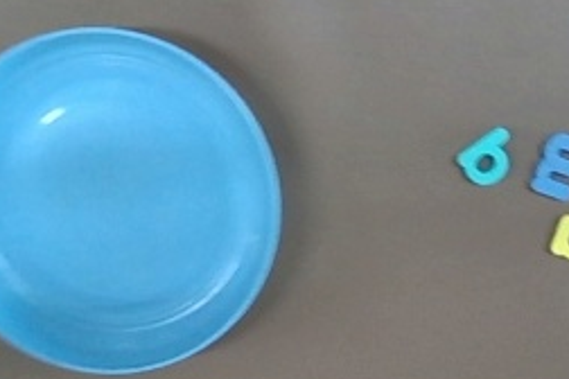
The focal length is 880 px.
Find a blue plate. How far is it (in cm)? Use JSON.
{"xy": [102, 183], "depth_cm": 50.4}
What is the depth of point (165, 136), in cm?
49.7
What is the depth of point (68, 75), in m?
0.489
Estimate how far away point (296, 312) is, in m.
0.521
